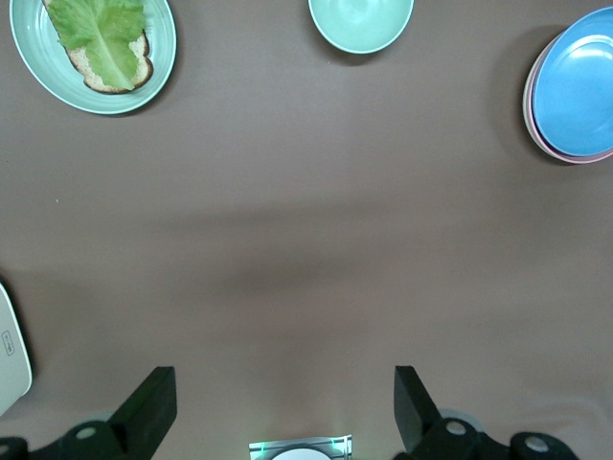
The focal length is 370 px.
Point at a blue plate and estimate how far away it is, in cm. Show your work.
Location: (573, 86)
Edges: (572, 24), (572, 154)
Apparent size = 154 - 24 = 130 px
Actual size ≈ 18.2 cm
Depth = focal length × actual size / apparent size = 370 × 18.2 / 130 = 51.8 cm
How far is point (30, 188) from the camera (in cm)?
53.7
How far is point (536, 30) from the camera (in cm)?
53.7
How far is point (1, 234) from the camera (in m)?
0.551
